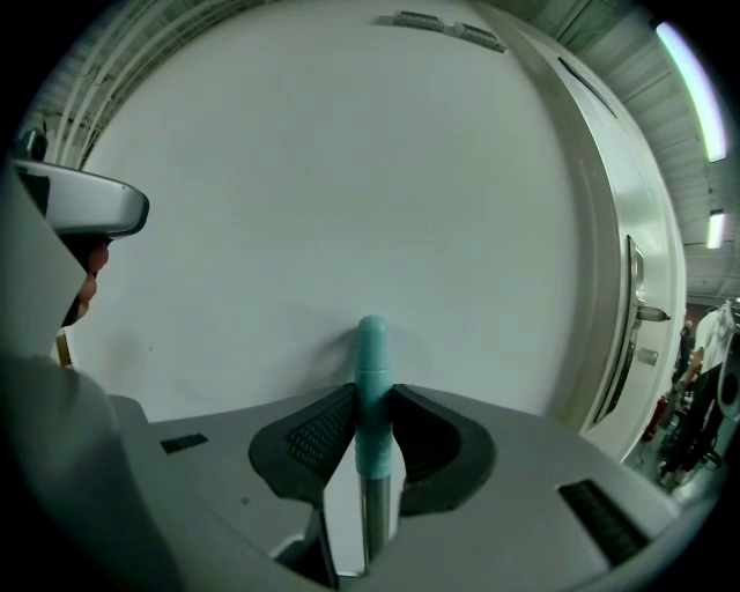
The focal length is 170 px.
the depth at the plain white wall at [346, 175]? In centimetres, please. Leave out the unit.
11.5
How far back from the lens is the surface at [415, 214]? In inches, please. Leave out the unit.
4.6
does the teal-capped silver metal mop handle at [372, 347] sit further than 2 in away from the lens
yes
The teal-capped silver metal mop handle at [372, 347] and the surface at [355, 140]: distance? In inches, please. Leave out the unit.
6.2
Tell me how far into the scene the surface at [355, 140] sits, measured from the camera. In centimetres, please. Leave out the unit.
11.4
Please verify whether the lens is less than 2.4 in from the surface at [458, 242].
no
